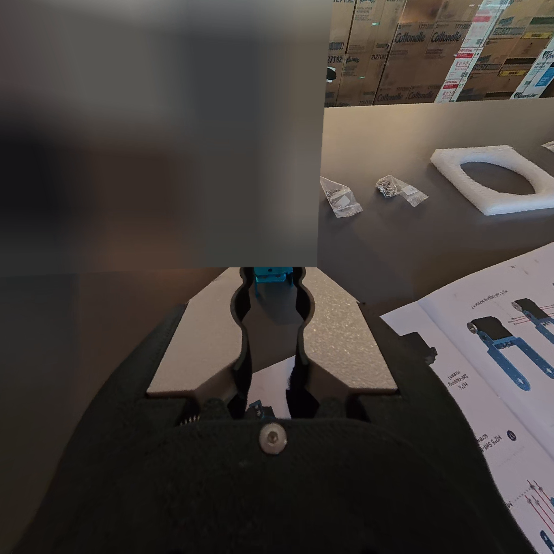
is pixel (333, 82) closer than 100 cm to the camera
nope
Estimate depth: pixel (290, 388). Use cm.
15.5 cm
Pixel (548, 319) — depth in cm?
17.7 cm
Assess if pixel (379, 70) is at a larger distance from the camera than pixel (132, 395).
yep
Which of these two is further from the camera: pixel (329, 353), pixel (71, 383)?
pixel (71, 383)
